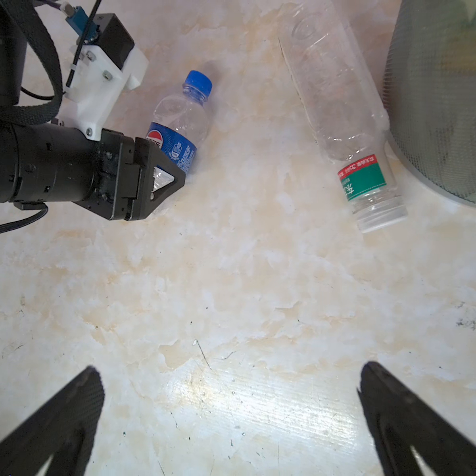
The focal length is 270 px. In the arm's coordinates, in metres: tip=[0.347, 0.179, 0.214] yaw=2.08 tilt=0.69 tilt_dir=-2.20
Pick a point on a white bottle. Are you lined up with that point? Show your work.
White bottle: pixel (346, 113)
Going straight down, the gripper lands at: (290, 305)
Offset right in the image ≈ 0.060 m
Offset up in the image ≈ 0.159 m
Image right, in the arm's axes = (cos(yaw), sin(yaw)) = (cos(2.08), sin(2.08)) = (-0.487, 0.873)
Image up, in the arm's axes = (-sin(yaw), cos(yaw)) = (-0.873, -0.487)
Move = offset right × image right + offset up × image up = 0.060 × (-0.487, 0.873) + 0.159 × (-0.873, -0.487) = (-0.168, -0.025) m
New position = tip + move = (0.347, 0.179) + (-0.168, -0.025) = (0.179, 0.154) m
Distance to move = √((-0.168)² + (-0.025)²) = 0.170 m
Lined up (within 0.02 m)? 0.170 ≥ 0.02, so no
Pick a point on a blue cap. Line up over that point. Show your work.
Blue cap: pixel (198, 80)
Going straight down, the gripper lands at: (290, 305)
Offset right in the image ≈ -0.082 m
Offset up in the image ≈ 0.226 m
Image right, in the arm's axes = (cos(yaw), sin(yaw)) = (cos(2.08), sin(2.08)) = (-0.487, 0.873)
Image up, in the arm's axes = (-sin(yaw), cos(yaw)) = (-0.873, -0.487)
Move = offset right × image right + offset up × image up = -0.082 × (-0.487, 0.873) + 0.226 × (-0.873, -0.487) = (-0.157, -0.182) m
New position = tip + move = (0.347, 0.179) + (-0.157, -0.182) = (0.190, -0.003) m
Distance to move = √((-0.157)² + (-0.182)²) = 0.240 m
Lined up before the move (within 0.02 m)? 0.240 ≥ 0.02, so no
